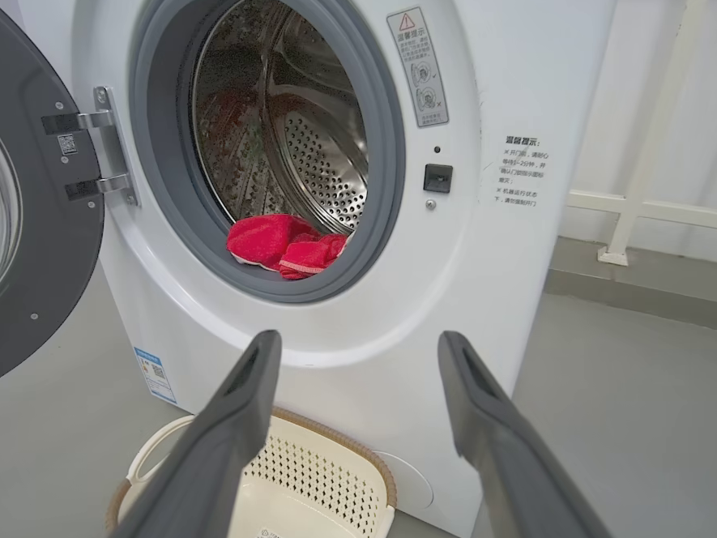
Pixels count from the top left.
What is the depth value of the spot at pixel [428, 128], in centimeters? About 32.8 centimeters.
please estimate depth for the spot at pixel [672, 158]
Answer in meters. About 1.087 meters.
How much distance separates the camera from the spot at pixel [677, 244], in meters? About 1.182 meters.
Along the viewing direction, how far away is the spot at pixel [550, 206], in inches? About 11.5 inches.
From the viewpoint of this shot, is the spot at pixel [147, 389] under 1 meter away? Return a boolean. True
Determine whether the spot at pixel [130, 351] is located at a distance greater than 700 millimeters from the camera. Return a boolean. True
